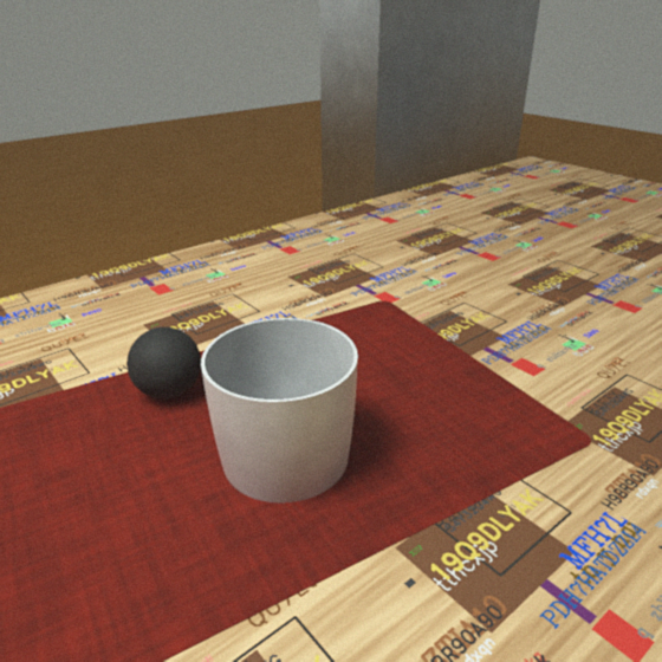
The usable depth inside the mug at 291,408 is 8.0 cm.
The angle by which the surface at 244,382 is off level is 86 deg.
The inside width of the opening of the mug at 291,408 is 9.3 cm.
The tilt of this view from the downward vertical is 60 deg.
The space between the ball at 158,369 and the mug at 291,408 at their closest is 2.5 cm.
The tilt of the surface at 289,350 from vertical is 2 deg.
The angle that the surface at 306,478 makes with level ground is 84 deg.
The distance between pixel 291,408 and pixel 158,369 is 14.9 cm.
